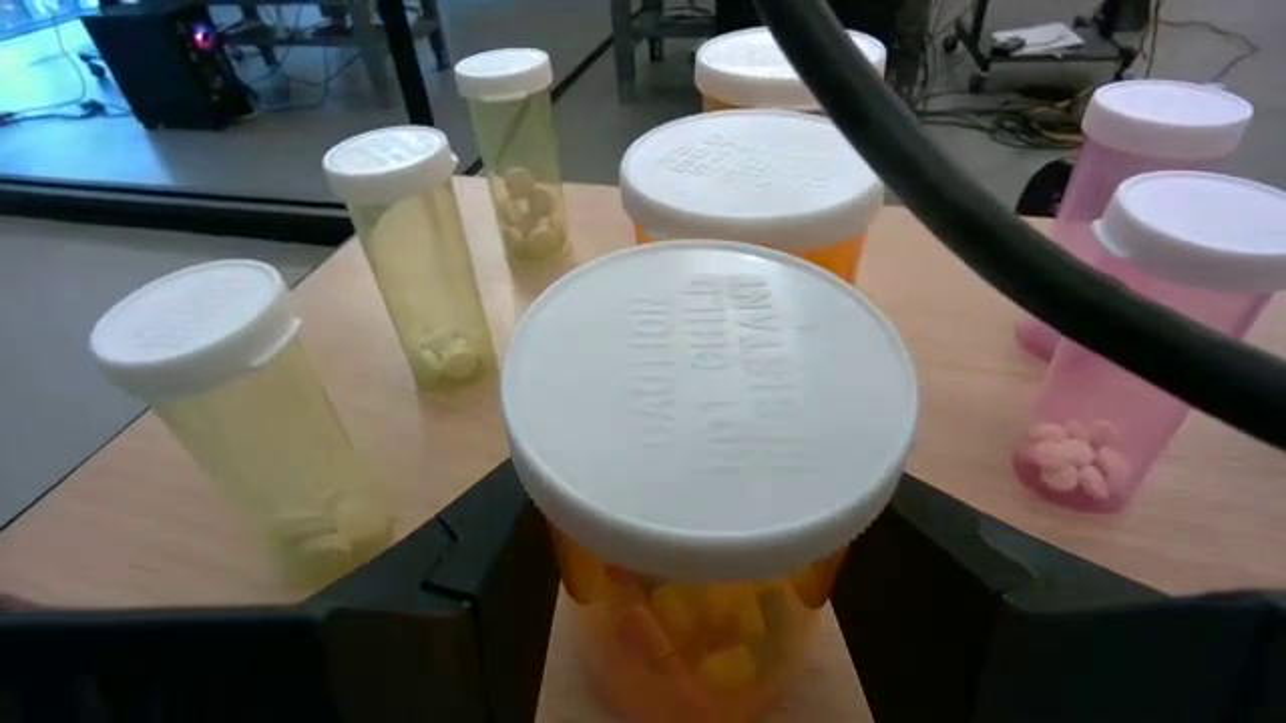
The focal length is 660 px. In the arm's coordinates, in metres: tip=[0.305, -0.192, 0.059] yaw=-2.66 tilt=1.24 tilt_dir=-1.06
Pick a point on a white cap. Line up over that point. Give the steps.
White cap: pixel (708, 410)
Going straight down, the gripper lands at: (703, 470)
Gap right in the picture ≈ 0.000 m
Gap up in the picture ≈ -0.025 m (measured parallel to the ground, though from here the point appears above the landing spot)
Picture right, in the arm's axes = (cos(yaw), sin(yaw)) = (cos(-2.66), sin(-2.66)) = (-0.886, -0.463)
Picture up, in the arm's axes = (-sin(yaw), cos(yaw)) = (0.463, -0.886)
Move = gap right × picture right + gap up × picture up = 0.000 × (-0.886, -0.463) + (-0.025) × (0.463, -0.886) = (-0.012, 0.022) m
Goal = tip + move = (0.305, -0.192) + (-0.012, 0.022) = (0.293, -0.170) m
Distance to move = √((-0.012)² + 0.022²) = 0.025 m
Lined up before the move (within 0.02 m)? 0.025 ≥ 0.02, so no
